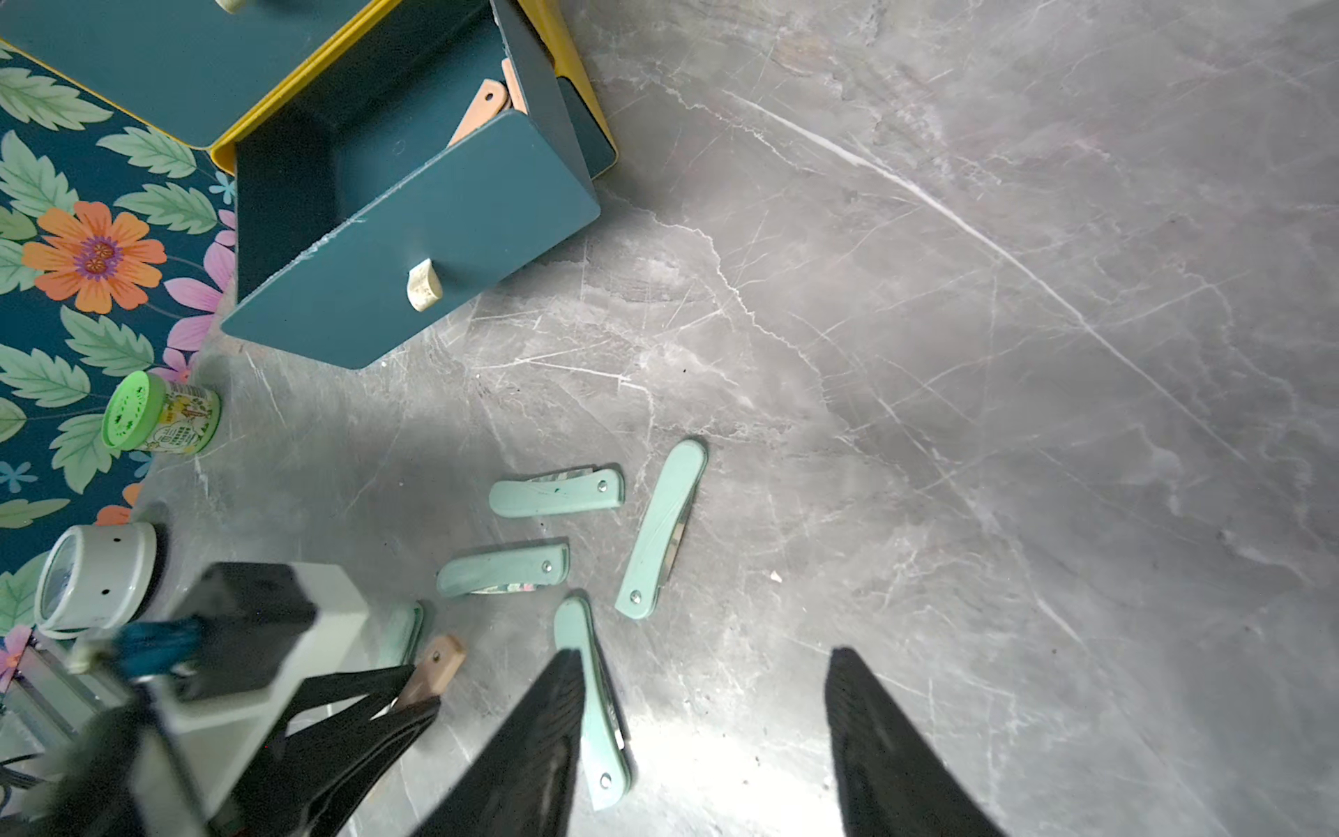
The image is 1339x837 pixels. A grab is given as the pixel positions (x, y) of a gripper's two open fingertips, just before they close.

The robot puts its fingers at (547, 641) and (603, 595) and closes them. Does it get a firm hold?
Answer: Yes

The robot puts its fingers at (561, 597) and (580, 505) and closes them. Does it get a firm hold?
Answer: No

